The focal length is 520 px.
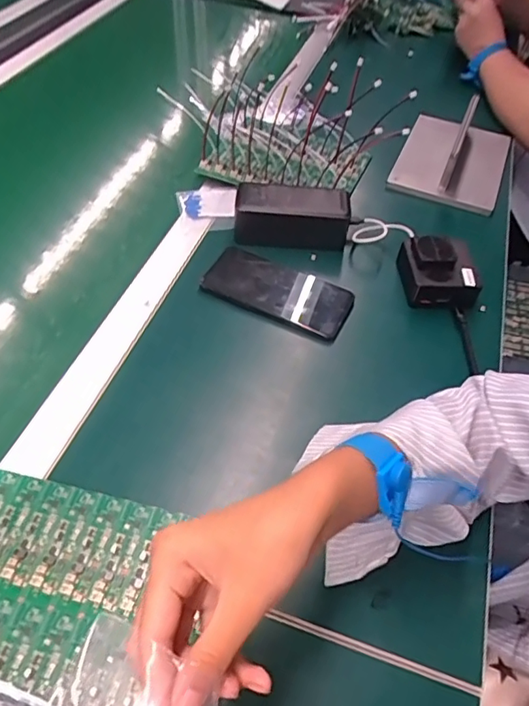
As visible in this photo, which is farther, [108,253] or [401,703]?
[108,253]

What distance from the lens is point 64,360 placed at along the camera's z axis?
0.50 meters

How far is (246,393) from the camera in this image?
0.47m

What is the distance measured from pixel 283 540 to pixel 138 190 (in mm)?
519

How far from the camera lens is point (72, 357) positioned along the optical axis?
506 millimetres

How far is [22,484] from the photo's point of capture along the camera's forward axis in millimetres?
401

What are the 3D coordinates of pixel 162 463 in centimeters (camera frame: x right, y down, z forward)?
(-8.4, 9.0, 42.3)

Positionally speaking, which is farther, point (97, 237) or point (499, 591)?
point (97, 237)

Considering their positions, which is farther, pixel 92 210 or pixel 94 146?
pixel 94 146

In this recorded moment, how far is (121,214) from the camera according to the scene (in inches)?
24.07

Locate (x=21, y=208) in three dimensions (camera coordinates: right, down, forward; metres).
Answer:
(-0.905, -0.540, 1.922)

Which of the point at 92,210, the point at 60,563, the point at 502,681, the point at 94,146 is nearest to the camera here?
the point at 60,563

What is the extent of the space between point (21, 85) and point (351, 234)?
1642 millimetres

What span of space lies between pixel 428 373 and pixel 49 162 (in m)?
1.85

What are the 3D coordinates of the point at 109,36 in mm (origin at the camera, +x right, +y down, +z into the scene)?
(-475, -968, 1576)

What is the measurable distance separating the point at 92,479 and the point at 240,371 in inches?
6.23

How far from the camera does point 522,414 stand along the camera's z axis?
1.131 feet

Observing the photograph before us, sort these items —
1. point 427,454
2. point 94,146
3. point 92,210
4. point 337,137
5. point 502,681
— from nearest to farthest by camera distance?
point 427,454 < point 502,681 < point 337,137 < point 92,210 < point 94,146

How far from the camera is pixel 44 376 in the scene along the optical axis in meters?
0.49

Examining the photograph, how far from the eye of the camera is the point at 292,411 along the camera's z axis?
1.533 ft

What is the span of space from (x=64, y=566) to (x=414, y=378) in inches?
13.44

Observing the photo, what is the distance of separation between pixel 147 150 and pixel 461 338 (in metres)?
1.33

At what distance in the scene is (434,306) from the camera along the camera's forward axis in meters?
0.54
